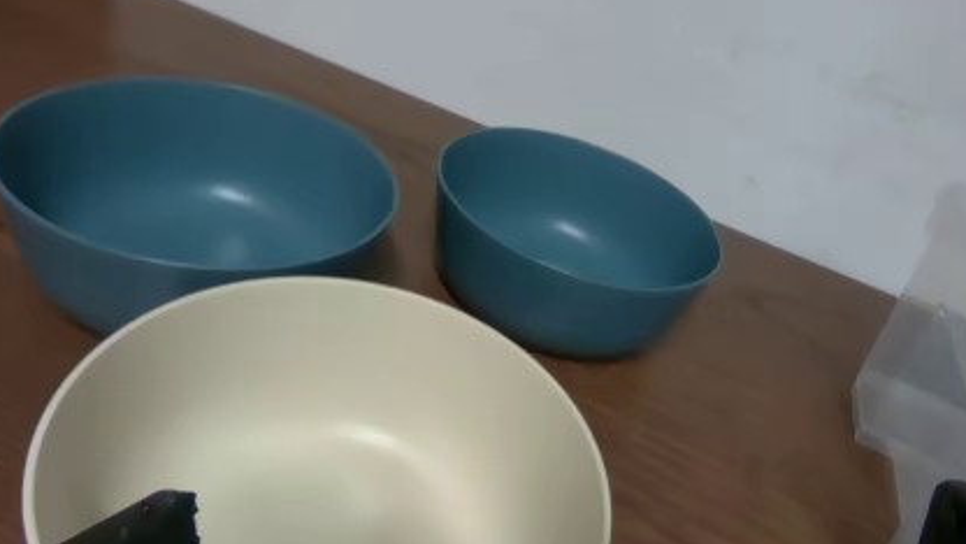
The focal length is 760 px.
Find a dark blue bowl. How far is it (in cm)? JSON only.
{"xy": [186, 187], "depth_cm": 40.3}
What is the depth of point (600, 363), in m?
0.410
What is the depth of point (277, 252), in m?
0.396
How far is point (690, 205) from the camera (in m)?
0.452
